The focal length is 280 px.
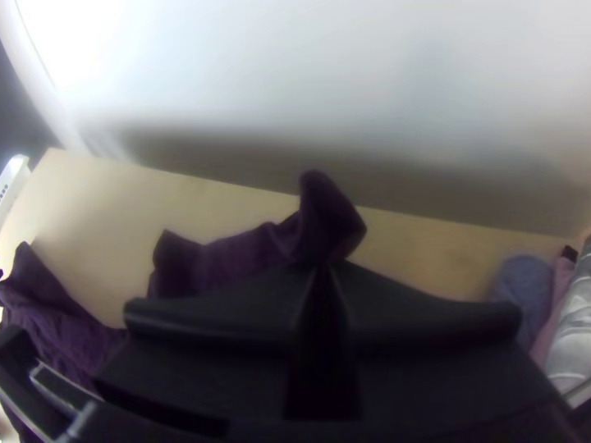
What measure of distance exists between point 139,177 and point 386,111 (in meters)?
0.372

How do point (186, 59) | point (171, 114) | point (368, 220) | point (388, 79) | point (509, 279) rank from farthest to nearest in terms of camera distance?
point (171, 114), point (186, 59), point (388, 79), point (368, 220), point (509, 279)

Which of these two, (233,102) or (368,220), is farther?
(233,102)

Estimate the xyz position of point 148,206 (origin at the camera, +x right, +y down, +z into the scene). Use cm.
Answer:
(-19.0, -1.4, 32.7)

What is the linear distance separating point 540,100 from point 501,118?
0.068m

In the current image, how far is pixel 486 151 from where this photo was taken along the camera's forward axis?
1.168ft

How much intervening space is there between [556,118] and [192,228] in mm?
505

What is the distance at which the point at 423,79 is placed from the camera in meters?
0.306

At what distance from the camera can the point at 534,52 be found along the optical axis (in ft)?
0.653

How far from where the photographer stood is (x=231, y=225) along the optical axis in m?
0.291

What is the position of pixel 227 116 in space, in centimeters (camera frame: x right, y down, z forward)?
(-13.3, -19.6, 50.4)

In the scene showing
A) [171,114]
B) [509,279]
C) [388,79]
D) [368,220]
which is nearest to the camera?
[509,279]

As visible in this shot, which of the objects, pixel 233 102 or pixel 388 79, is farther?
pixel 233 102

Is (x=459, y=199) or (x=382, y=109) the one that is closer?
(x=382, y=109)

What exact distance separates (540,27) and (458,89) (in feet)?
0.493

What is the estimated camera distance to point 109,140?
31.53 inches

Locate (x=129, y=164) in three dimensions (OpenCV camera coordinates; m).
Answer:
(-0.264, -0.080, 0.382)

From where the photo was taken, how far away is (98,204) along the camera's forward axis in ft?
1.147

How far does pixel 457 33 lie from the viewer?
0.764 ft

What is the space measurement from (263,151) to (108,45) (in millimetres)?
457

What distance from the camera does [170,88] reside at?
0.491m

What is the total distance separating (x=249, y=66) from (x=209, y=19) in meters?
0.104

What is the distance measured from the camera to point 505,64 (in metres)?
0.234
